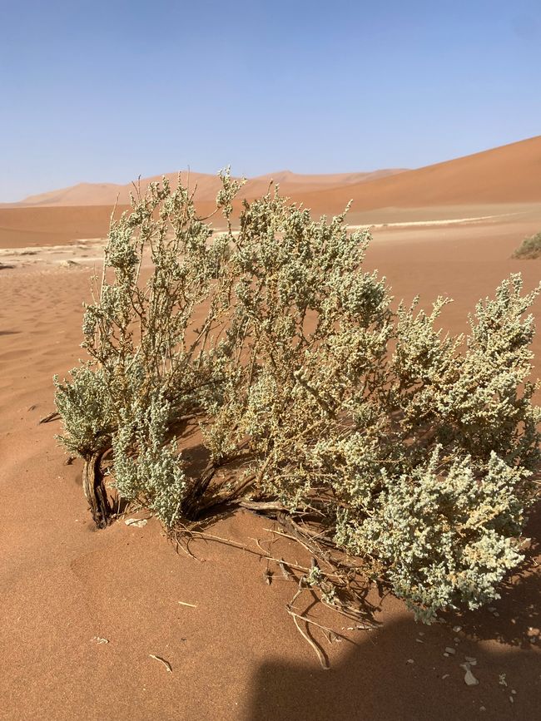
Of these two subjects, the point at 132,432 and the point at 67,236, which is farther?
the point at 67,236

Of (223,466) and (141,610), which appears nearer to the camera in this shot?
(141,610)

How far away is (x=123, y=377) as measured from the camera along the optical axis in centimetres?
259

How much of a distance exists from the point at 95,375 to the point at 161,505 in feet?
3.63

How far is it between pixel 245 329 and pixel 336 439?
1.17 m

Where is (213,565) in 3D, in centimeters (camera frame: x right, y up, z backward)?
(-25, -91, -223)

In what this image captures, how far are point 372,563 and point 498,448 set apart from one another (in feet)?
2.72

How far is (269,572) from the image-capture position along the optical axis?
2234 mm

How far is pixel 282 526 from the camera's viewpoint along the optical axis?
2.46 m

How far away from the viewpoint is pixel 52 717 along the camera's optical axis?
165 centimetres

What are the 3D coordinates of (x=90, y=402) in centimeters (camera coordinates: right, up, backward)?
(-100, -24, -279)

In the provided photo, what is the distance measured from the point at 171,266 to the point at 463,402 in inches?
63.4

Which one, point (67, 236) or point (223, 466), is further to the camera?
point (67, 236)

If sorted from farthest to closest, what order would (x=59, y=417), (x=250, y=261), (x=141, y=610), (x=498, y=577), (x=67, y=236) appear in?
(x=67, y=236)
(x=59, y=417)
(x=250, y=261)
(x=141, y=610)
(x=498, y=577)

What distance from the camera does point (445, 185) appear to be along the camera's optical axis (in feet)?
182

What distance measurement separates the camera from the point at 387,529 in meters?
1.88

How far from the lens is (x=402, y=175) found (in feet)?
217

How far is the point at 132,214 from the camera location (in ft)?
8.79

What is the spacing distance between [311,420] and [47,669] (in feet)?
4.46

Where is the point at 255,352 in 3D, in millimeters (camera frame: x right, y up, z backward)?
(-76, 43, -2605)

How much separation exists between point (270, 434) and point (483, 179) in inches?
2329

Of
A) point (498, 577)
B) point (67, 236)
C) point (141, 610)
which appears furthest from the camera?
point (67, 236)

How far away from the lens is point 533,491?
7.25ft
